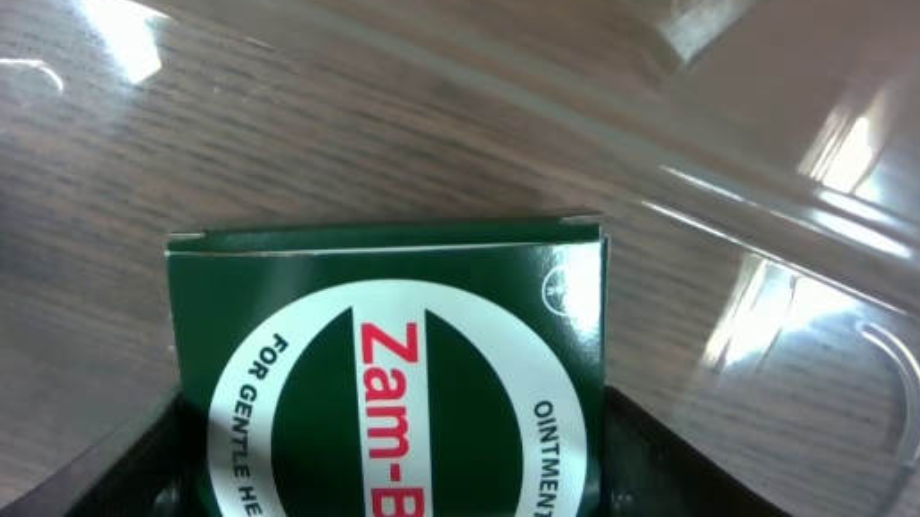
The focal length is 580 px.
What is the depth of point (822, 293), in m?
0.11
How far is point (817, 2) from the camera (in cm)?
10.1
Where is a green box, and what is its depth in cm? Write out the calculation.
Pixel: (391, 344)
Opposite edges: (180, 367), (601, 367)
Apparent span = 601 - 180 = 421 px
Real span ≈ 5.9 cm
Depth = focal length × real span / apparent span = 580 × 5.9 / 421 = 8.1 cm
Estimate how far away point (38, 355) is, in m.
0.12
